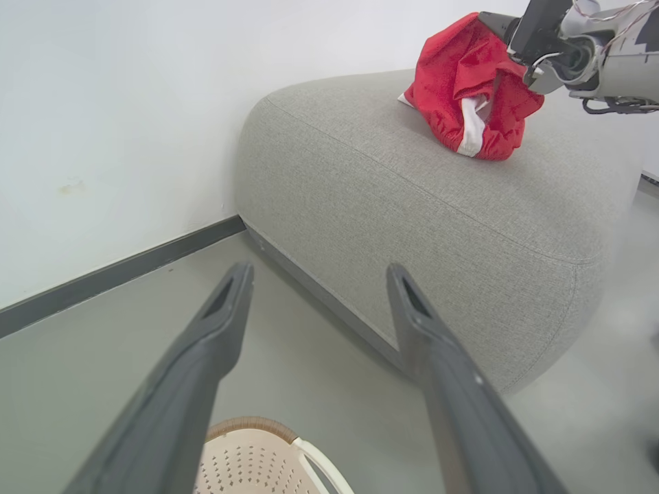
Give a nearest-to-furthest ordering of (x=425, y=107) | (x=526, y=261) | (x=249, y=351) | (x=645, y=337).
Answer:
(x=526, y=261) → (x=425, y=107) → (x=249, y=351) → (x=645, y=337)

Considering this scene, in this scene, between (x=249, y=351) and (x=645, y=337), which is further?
(x=645, y=337)

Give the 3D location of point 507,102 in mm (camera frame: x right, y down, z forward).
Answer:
(209, -170, 401)

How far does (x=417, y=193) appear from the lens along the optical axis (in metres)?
0.398

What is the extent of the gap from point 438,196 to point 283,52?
396 millimetres

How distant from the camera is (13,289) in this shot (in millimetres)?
449

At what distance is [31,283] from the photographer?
466 millimetres

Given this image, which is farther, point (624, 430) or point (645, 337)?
point (645, 337)

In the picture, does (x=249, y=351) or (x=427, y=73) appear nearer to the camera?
(x=427, y=73)

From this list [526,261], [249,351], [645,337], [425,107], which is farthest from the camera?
[645,337]

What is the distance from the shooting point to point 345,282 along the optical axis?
0.486 metres

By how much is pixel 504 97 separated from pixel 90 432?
66.4 centimetres

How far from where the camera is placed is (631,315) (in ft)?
2.700

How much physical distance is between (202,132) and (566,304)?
55.8 cm

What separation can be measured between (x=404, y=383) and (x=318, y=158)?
1.269 feet

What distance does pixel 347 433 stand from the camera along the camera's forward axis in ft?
1.552

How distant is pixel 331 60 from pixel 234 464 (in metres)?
0.699

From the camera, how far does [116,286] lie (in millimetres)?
577

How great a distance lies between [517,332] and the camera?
1.179 ft

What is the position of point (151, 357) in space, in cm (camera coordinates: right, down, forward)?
(-27.6, 17.1, 49.6)

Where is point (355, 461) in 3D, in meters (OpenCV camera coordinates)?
(0.037, 0.298, 0.447)

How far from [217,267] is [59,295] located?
0.262m

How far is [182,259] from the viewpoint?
657 mm
